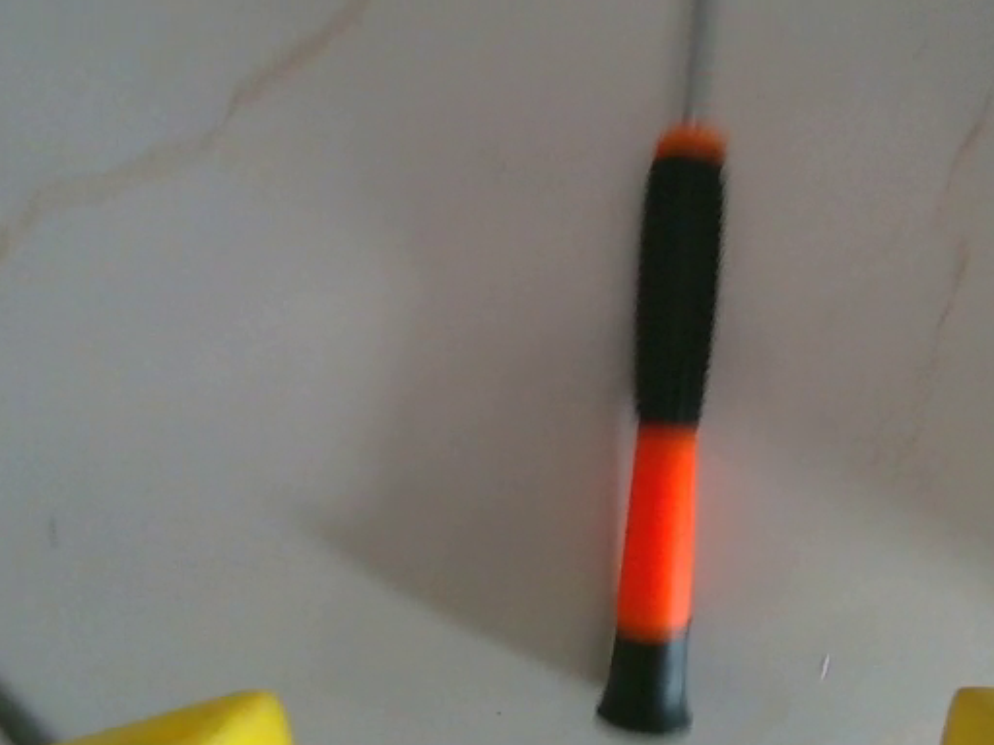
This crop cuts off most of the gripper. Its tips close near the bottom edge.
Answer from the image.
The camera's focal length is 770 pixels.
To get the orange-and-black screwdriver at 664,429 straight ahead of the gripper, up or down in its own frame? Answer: up
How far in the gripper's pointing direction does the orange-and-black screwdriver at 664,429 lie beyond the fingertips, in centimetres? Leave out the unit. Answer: 4
